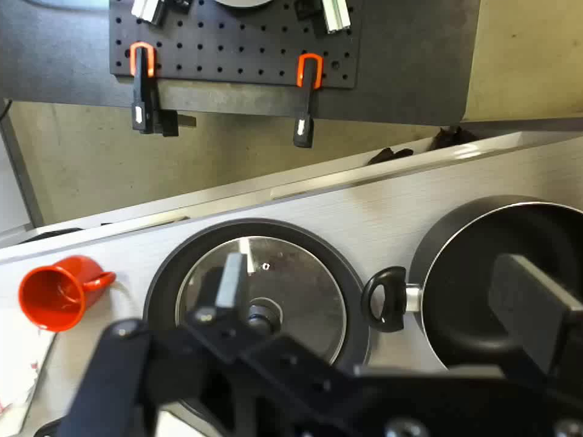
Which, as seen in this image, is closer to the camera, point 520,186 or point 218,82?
point 218,82

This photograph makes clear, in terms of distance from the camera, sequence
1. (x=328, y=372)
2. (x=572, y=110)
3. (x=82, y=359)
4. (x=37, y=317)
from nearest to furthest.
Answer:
(x=328, y=372) → (x=37, y=317) → (x=82, y=359) → (x=572, y=110)

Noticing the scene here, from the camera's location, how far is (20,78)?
0.573m

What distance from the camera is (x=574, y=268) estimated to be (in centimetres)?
58.9

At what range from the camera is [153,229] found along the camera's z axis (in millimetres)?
651

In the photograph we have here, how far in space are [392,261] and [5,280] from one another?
22.72 inches

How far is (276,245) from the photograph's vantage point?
2.068ft

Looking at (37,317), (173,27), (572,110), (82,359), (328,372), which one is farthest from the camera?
(572,110)

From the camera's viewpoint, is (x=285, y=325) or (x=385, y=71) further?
(x=285, y=325)

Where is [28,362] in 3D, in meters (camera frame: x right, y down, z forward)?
(-0.404, 0.221, 0.678)

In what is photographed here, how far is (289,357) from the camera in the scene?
9.2cm

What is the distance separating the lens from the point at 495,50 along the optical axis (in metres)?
1.456

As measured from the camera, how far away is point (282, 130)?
60.78 inches

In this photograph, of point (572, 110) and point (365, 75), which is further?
point (572, 110)

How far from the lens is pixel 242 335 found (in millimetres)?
106

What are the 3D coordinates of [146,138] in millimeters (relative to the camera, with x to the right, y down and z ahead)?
(-515, -286, 1577)

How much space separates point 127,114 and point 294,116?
3.892ft

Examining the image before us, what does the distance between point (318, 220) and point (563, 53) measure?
50.62 inches

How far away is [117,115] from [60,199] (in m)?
0.385

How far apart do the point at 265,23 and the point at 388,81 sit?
0.544 feet

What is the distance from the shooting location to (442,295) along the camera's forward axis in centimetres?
63.6

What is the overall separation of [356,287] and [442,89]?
0.894 ft

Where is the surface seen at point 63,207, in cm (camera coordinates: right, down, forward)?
(-84.7, -3.9, 164.3)
